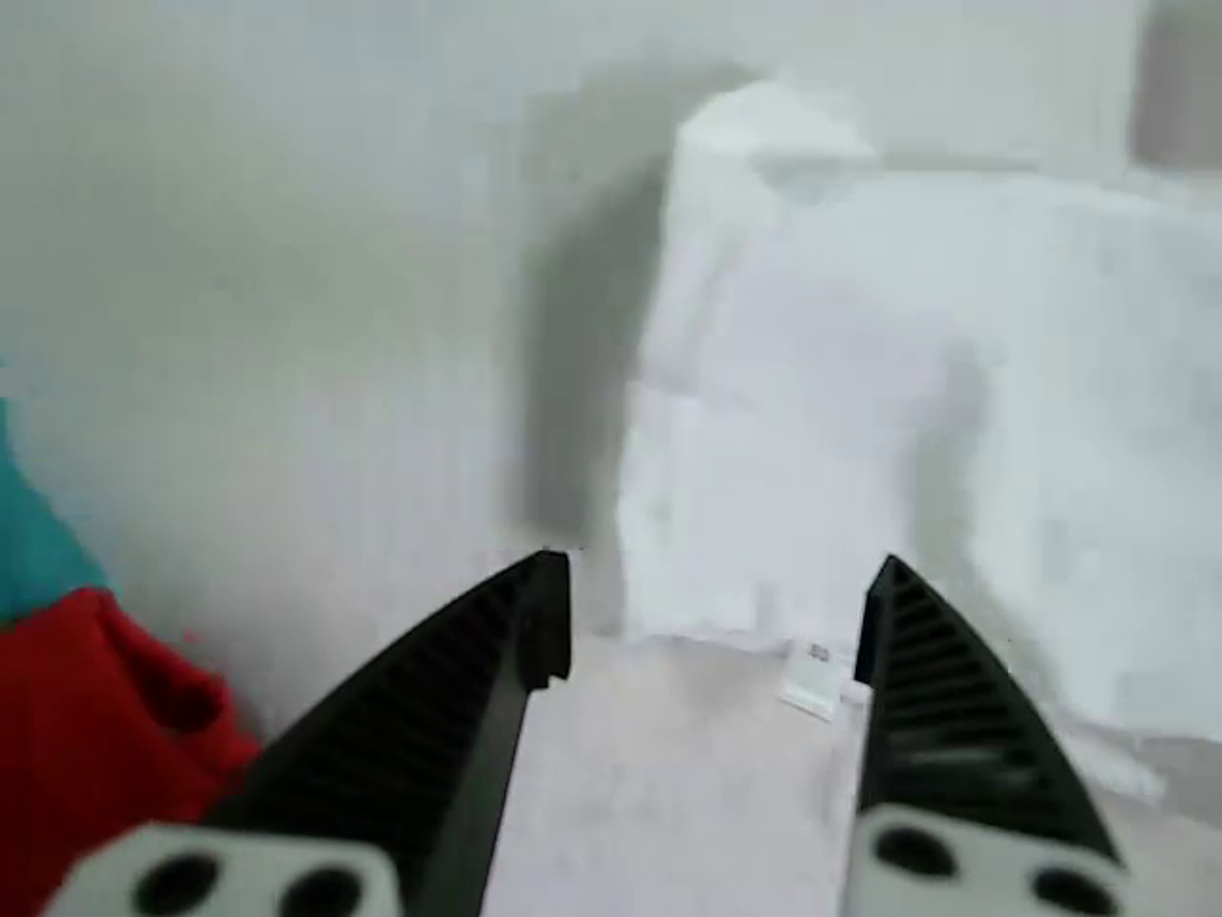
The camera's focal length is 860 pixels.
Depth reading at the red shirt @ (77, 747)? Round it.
17 centimeters
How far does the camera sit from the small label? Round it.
22 centimeters
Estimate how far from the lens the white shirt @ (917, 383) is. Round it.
21 centimeters
